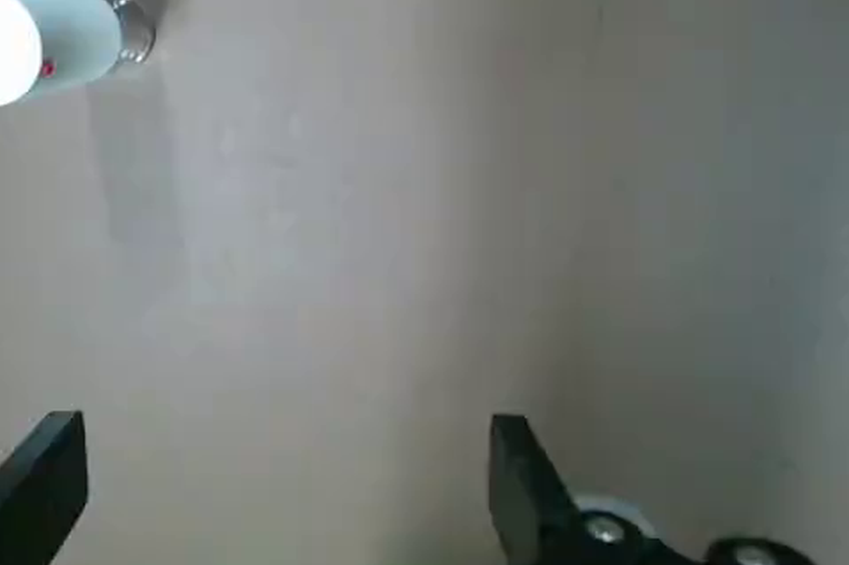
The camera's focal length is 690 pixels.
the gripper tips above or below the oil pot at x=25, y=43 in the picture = below
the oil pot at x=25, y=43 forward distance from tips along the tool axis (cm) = 19.1
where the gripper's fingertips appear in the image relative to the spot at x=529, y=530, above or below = above
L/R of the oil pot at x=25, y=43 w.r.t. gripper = left
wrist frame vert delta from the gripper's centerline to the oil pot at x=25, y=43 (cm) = 10.4 up
